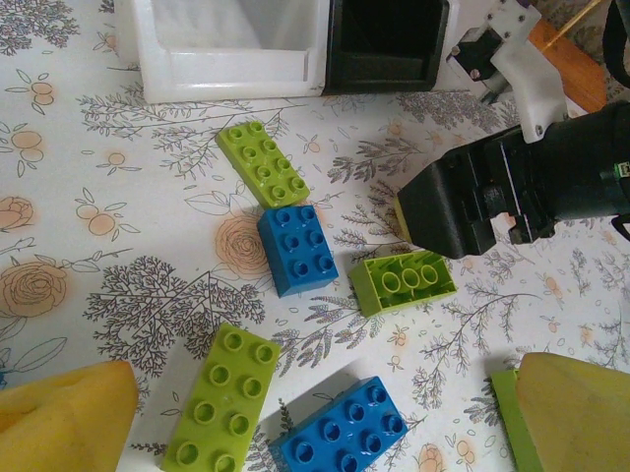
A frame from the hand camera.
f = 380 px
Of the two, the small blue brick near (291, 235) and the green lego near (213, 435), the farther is the small blue brick.
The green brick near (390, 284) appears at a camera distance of 9 inches.
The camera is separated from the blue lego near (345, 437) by 7 inches.
